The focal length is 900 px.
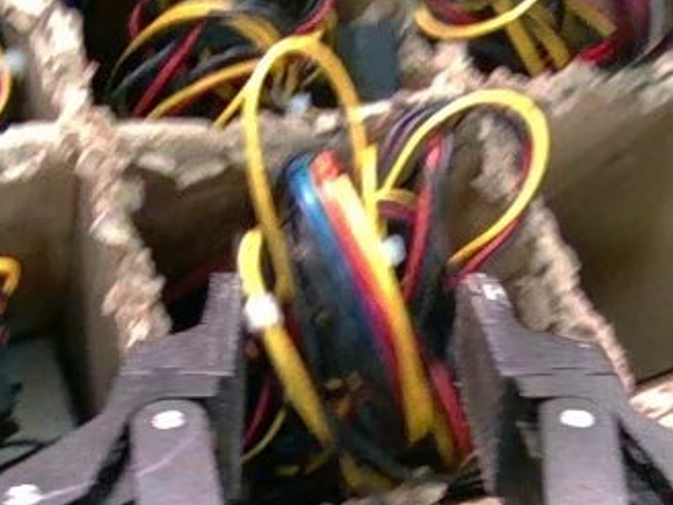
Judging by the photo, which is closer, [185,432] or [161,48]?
[185,432]

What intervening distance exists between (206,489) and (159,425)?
0.014 m

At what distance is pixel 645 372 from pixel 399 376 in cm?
17.9

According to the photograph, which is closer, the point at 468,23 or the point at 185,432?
the point at 185,432

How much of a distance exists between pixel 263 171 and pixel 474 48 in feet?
0.231

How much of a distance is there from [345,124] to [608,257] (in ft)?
0.488

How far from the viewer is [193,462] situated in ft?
0.317

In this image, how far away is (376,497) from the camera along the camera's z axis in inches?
6.77

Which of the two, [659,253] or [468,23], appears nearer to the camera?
[468,23]

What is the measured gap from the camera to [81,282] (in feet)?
0.645

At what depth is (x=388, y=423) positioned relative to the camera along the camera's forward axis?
0.177 meters

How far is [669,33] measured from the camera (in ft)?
0.725

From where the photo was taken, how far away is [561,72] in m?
0.235

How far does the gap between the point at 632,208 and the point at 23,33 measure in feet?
0.665

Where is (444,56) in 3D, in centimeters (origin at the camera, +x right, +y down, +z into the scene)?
(2.7, -4.9, 22.8)

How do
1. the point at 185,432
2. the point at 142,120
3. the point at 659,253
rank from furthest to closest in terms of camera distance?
the point at 659,253
the point at 142,120
the point at 185,432

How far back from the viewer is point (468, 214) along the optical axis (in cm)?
23.4

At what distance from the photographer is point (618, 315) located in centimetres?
33.0

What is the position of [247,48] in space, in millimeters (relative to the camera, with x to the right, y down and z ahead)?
(-21, -47, 207)

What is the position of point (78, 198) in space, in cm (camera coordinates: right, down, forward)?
(-5.4, -1.1, 18.6)

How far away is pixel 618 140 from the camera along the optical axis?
0.870 ft

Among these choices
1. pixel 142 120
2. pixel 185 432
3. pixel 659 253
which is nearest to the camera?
pixel 185 432
